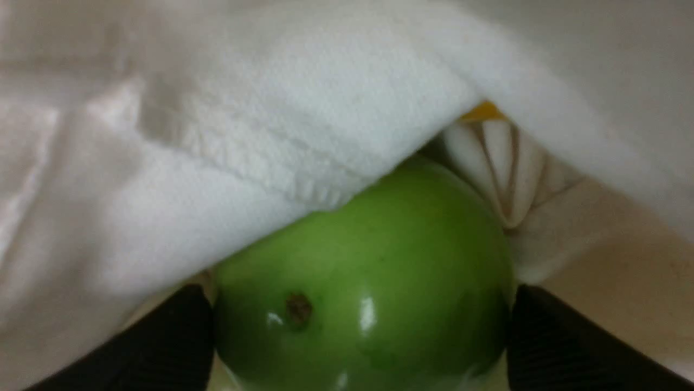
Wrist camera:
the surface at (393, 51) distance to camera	8.4 cm
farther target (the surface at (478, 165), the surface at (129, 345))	the surface at (478, 165)
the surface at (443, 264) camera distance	10.0 cm
